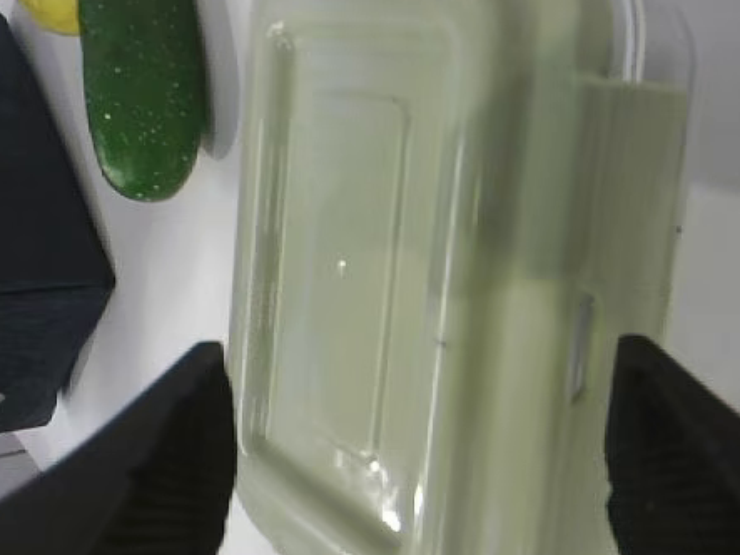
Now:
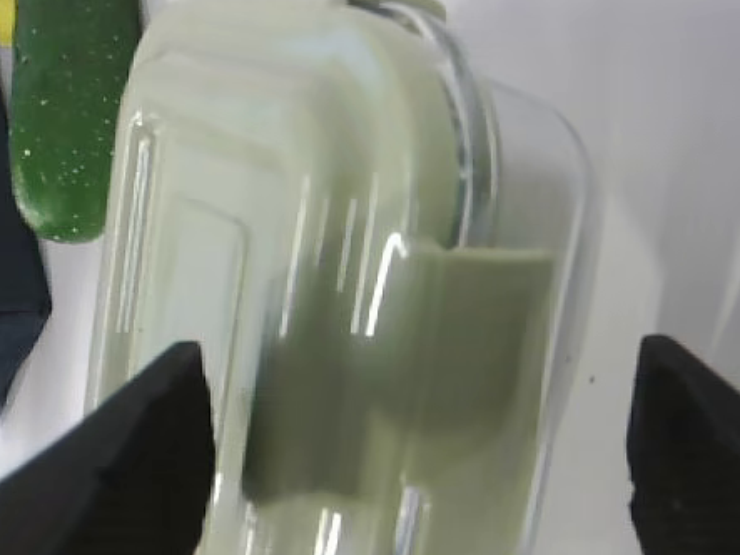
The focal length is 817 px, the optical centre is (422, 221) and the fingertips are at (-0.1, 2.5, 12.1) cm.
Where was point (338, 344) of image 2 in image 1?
[511, 180]
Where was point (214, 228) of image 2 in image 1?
[368, 111]
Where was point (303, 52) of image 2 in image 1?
out of view
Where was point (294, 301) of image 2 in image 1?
[467, 149]
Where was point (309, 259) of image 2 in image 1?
[479, 111]
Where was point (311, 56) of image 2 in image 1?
out of view
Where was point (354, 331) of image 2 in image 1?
[531, 160]
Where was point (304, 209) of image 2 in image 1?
[471, 70]
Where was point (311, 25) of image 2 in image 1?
out of view
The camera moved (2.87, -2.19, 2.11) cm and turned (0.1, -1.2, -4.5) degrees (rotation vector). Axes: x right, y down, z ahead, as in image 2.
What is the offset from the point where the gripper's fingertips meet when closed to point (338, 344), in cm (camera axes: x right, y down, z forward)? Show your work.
Same point in image 1: (511, 180)
Lens distortion: small
Without the rotation = (511, 180) rotated by (-0.1, 1.2, 4.5) degrees = (531, 189)
Disparity in x = 531 - 338 = 193 px
Pixels from centre = 531 - 422 = 109 px
Depth = (focal length × move right - pixels from centre × move ahead) / disparity = (817 × 2.87 - 109 × 2.11) / 193 = (2344.79 - 229.99) / 193 = 2114.8 / 193 = 11.0 cm
Right of the camera = (x - centre x) × depth / focal length = (338 - 422) × 11.0 / 817 = -1.1 cm
Down from the camera = (y - centre y) × depth / focal length = (344 - 221) × 11.0 / 817 = 1.7 cm
From the fingertips = (right, down, depth) - fingertips = (-1.1, 1.7, 11.0) - (-0.1, 2.5, 12.1) = (-1.0, -0.8, -1.1) cm
Would closing now pinch that exact spot? maybe
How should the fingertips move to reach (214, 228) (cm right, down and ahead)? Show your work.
Same point in image 1: (368, 111)
Lens distortion: small
Without the rotation = (368, 111) rotated by (-0.1, 1.2, 4.5) degrees = (394, 109)
Disparity in x = 394 - 214 = 180 px
Pixels from centre = 394 - 422 = -28 px
Depth = (focal length × move right - pixels from centre × move ahead) / disparity = (817 × 2.87 - (-28) × 2.11) / 180 = (2344.79 - (-59.08)) / 180 = 2403.87 / 180 = 13.4 cm
Right of the camera = (x - centre x) × depth / focal length = (214 - 422) × 13.4 / 817 = -3.4 cm
Down from the camera = (y - centre y) × depth / focal length = (228 - 221) × 13.4 / 817 = 0.1 cm
From the fingertips = (right, down, depth) - fingertips = (-3.4, 0.1, 13.4) - (-0.1, 2.5, 12.1) = (-3.3, -2.4, 1.3) cm
Would closing now pinch that exact spot? no
